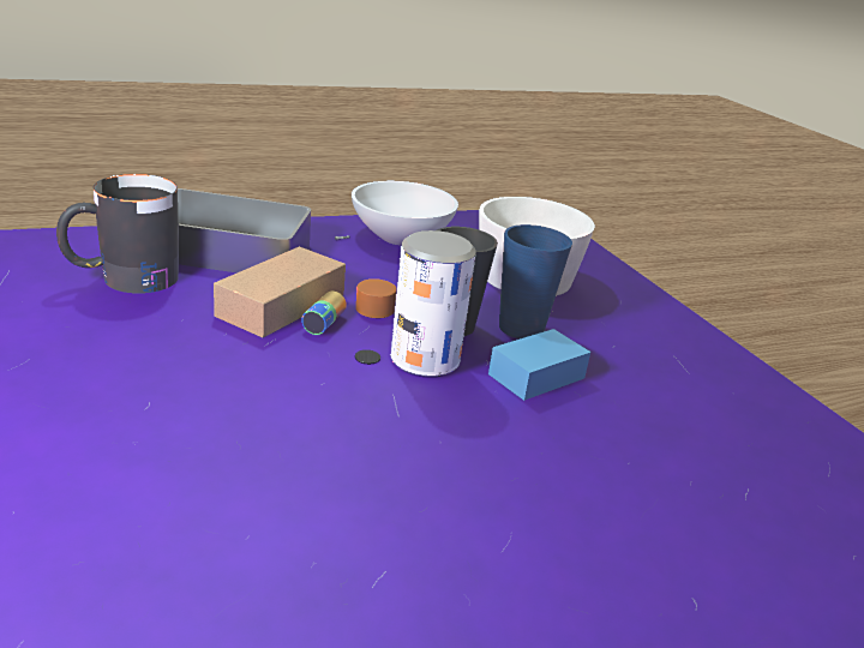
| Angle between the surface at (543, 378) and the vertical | 0° |
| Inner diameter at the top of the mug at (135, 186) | 0.077 m |
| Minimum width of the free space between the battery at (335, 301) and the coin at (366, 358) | 0.042 m |
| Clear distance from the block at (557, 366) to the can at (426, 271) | 0.029 m |
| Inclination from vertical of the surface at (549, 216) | 8° |
